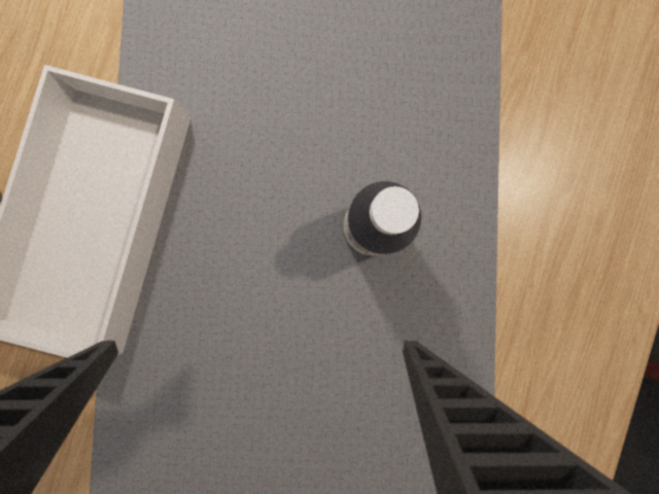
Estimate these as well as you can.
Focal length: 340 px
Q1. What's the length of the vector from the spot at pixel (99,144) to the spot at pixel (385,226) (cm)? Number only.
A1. 30.3

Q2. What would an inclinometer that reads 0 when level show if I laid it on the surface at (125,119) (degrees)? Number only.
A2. 0

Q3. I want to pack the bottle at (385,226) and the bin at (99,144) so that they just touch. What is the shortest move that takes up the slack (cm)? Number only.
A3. 17.6

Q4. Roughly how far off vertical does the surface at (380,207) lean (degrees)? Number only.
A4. 90

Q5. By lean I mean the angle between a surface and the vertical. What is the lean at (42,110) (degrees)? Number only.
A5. 0

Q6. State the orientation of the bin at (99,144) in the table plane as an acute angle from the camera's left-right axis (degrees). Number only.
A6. 75

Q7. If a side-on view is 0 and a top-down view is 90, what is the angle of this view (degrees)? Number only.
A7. 87

